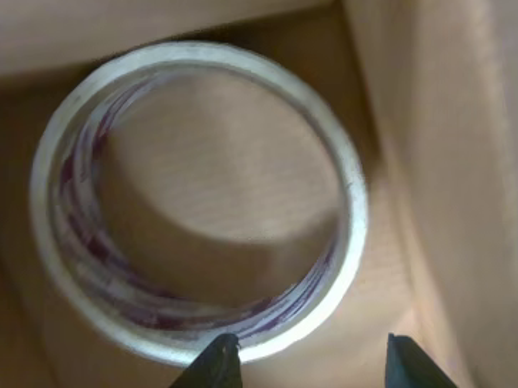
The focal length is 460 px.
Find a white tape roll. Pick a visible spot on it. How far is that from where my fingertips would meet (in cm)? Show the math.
Where the fingertips would meet: at (314, 356), depth: about 9.5 cm
White tape roll: at (156, 323), depth: about 14.0 cm
Forward = object depth - fingertip depth = 14.0 - 9.5 = 4.5 cm
Right of the fingertips: about -4.8 cm
Down from the fingertips: about 0.7 cm
Distance = sqrt(forward^2 + right^2 + down^2) = sqrt(4.5^2 + (-4.8)^2 + 0.7^2) = 6.6 cm
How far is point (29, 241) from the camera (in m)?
0.15
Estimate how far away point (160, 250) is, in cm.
15.0
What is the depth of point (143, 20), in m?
0.10
